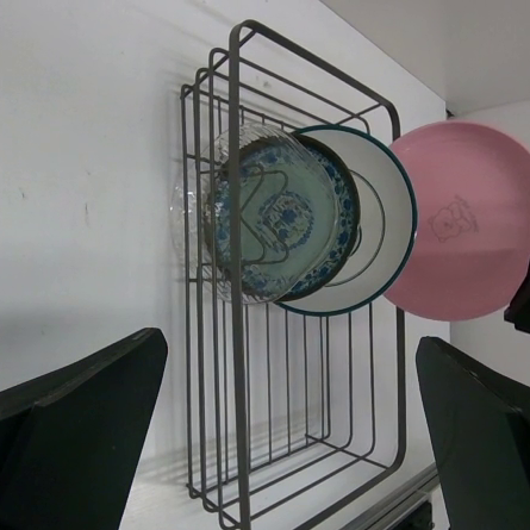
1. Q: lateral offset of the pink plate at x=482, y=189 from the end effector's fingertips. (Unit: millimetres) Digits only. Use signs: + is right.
+179
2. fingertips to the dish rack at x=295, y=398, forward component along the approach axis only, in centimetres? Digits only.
17.0
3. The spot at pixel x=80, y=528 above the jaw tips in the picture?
no
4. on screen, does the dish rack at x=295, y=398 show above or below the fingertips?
below
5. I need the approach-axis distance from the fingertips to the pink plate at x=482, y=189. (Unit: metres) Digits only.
0.294
